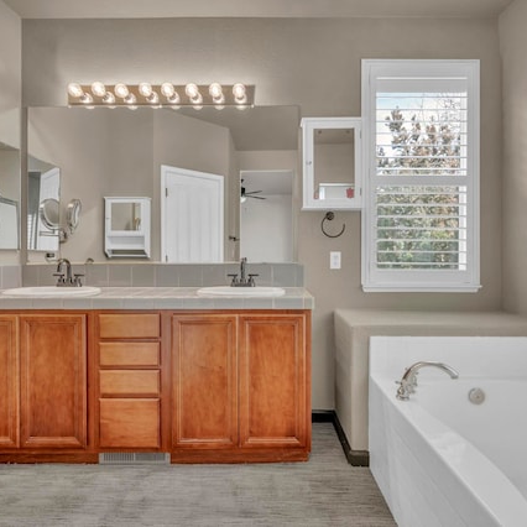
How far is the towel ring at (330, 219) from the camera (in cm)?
295.1
